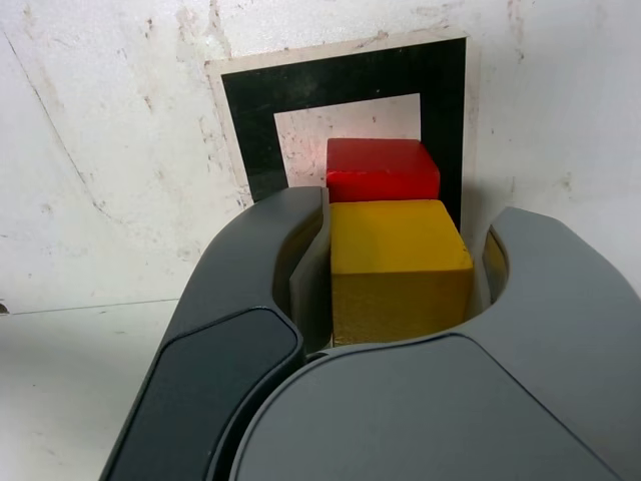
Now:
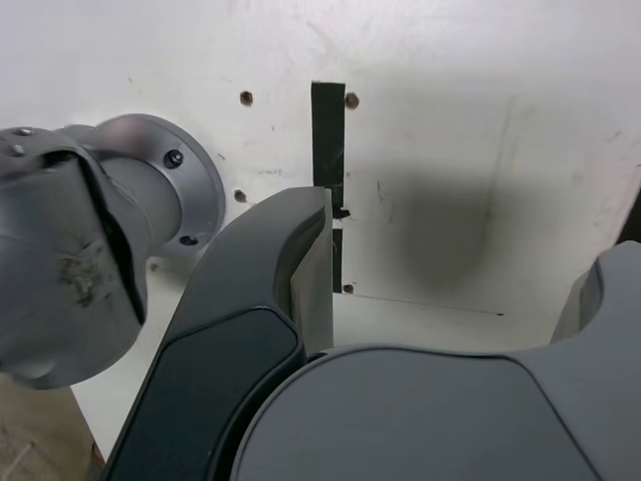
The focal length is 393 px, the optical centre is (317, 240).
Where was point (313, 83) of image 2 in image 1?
out of view
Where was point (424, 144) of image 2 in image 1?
out of view
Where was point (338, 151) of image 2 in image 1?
out of view
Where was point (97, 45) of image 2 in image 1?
out of view
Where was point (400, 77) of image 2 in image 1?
out of view
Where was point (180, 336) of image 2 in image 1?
on the gripper
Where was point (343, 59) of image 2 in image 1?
out of view
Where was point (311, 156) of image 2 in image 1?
out of view
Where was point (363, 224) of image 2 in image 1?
out of view
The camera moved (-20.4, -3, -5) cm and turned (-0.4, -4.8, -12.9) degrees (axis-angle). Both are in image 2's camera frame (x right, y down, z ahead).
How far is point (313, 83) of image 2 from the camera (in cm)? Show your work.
Match in image 1: out of view, so can't triangulate
Depth ≈ 23.1 cm
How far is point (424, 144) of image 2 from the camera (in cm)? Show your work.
Match in image 1: out of view, so can't triangulate
Depth ≈ 23.6 cm
